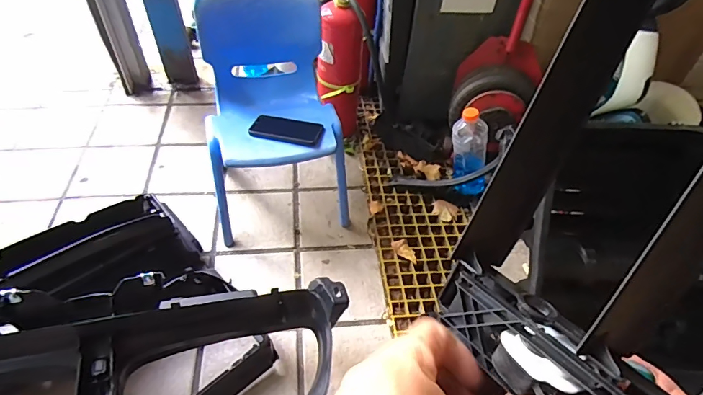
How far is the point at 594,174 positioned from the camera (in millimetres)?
1005

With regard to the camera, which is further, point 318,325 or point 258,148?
point 258,148

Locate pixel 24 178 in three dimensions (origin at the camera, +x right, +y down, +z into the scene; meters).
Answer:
(-0.937, -0.055, 1.208)

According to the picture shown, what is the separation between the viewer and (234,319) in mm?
850

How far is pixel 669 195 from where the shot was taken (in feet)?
3.154

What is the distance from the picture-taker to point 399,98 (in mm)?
1389

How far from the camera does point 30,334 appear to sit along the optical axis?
0.673 meters

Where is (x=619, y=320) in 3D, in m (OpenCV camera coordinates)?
(0.641, 0.294, 1.012)

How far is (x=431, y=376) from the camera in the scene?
23.7 centimetres

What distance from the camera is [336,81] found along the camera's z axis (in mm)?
1278

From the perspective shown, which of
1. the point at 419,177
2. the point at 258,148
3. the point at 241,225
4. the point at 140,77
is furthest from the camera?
the point at 140,77

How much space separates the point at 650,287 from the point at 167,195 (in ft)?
4.083

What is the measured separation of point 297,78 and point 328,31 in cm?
17.6

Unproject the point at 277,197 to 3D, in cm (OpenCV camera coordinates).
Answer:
(-21.3, 0.1, 122.1)

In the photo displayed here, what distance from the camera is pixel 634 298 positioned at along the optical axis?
1004 millimetres

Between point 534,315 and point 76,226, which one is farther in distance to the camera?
point 76,226

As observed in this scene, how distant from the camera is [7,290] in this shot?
0.634 meters

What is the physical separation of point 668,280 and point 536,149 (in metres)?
0.926

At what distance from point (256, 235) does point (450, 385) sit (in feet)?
2.980

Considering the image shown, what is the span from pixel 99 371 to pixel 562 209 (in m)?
1.034

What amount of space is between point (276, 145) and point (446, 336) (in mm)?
746

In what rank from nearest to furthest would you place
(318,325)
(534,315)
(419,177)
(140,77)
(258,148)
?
(534,315)
(318,325)
(258,148)
(419,177)
(140,77)

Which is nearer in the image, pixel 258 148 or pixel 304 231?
pixel 258 148
